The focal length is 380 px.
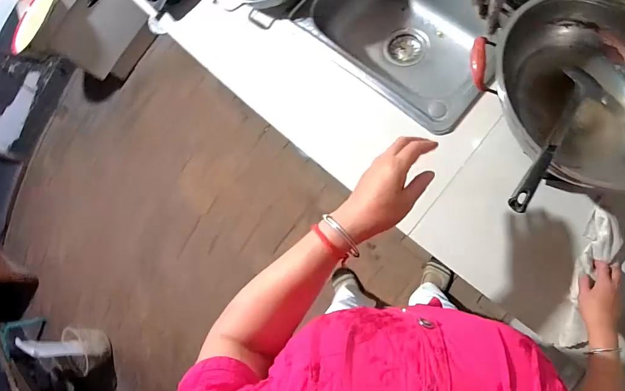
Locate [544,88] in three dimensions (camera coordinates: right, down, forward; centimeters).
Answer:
(37.6, -18.4, 52.1)

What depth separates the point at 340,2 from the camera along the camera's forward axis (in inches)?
32.91

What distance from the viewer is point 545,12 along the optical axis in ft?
1.737

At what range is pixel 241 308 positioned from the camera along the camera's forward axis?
40.2 centimetres

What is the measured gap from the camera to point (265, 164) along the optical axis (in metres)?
1.528

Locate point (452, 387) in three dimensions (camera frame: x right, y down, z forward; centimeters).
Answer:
(9.7, 14.7, 24.4)

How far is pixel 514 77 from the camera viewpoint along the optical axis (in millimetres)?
546

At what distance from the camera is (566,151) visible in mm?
523

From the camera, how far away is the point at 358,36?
875 millimetres

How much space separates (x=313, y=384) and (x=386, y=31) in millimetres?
841

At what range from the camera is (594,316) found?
43.5 cm

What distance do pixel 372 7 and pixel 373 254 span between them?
0.891 m

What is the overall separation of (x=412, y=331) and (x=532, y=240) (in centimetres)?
41.0

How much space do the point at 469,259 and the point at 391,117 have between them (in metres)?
0.319

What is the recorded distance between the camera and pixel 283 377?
27.3 centimetres

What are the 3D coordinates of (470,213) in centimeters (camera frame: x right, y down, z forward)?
(27.9, 3.3, 62.8)
